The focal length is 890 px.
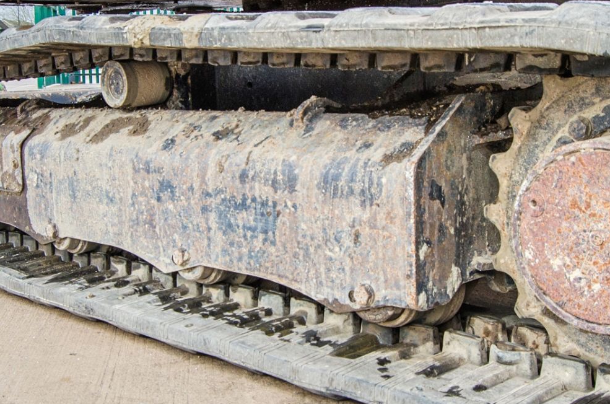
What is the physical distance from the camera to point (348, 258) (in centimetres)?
260

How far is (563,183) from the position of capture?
2200mm

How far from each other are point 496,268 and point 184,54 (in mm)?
1303

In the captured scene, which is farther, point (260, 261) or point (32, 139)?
point (32, 139)

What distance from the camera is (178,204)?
311 centimetres

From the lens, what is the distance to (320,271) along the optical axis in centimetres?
269

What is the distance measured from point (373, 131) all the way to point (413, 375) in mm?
713

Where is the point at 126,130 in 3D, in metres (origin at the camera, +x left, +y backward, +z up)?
(0.69, -3.42, 0.28)

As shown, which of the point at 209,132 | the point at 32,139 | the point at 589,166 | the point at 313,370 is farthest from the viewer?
the point at 32,139

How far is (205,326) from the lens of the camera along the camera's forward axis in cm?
300

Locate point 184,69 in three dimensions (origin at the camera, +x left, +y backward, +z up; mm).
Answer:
(484, -3537, 532)

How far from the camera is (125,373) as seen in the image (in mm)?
2890

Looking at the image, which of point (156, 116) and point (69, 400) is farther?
point (156, 116)

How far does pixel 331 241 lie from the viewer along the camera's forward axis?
2643mm

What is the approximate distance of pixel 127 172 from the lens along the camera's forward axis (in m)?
3.29

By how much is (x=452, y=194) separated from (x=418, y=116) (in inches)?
10.7

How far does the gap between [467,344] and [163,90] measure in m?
1.65

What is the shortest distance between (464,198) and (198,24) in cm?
102

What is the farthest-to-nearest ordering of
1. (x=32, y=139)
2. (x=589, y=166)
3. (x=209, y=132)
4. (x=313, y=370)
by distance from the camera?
(x=32, y=139), (x=209, y=132), (x=313, y=370), (x=589, y=166)

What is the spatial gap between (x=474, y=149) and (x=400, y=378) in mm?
674

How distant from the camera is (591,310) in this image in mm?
2198

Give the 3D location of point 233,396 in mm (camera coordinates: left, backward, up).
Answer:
(215, -2684, -583)

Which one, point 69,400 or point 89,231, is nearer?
point 69,400
